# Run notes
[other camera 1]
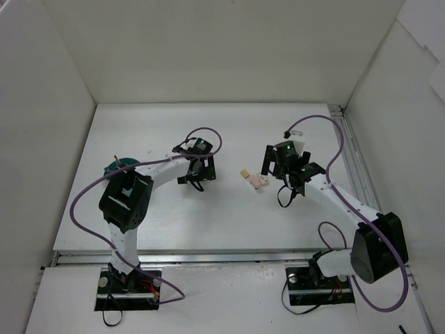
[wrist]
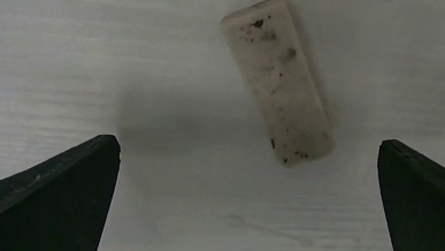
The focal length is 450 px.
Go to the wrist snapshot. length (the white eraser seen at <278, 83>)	53 millimetres
